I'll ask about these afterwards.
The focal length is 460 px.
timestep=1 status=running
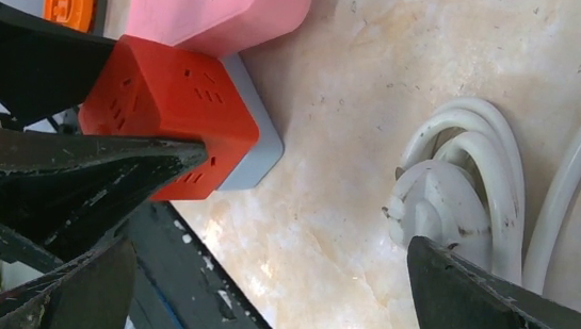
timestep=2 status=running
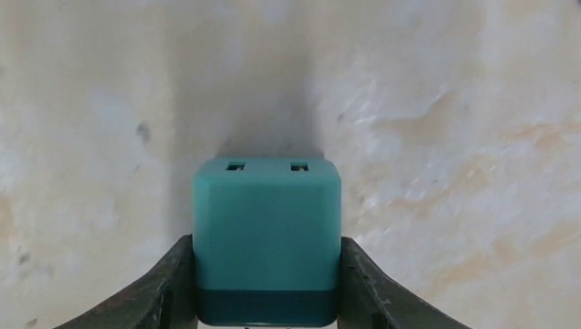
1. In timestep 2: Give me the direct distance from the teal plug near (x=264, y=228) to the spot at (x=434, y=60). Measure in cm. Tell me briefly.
About 7.3cm apart.
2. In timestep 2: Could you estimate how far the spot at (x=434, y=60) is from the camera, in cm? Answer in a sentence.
The spot at (x=434, y=60) sits about 14.2cm away.
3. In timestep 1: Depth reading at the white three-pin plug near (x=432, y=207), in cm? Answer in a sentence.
Its depth is about 15.1cm.
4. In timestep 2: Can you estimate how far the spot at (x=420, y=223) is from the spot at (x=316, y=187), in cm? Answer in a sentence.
I get 5.2cm.
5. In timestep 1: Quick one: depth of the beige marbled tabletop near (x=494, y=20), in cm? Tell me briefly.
About 17.6cm.
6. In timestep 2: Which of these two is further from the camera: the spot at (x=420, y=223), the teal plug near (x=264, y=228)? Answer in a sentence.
It would be the spot at (x=420, y=223).
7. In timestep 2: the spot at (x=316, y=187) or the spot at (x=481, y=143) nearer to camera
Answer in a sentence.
That would be the spot at (x=316, y=187).
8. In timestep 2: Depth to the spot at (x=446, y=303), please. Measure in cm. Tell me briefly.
About 16.5cm from the camera.
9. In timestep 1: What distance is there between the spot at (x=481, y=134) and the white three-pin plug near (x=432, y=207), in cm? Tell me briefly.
Somewhere around 3.0cm.
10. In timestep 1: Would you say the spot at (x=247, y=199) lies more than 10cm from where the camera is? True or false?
True.
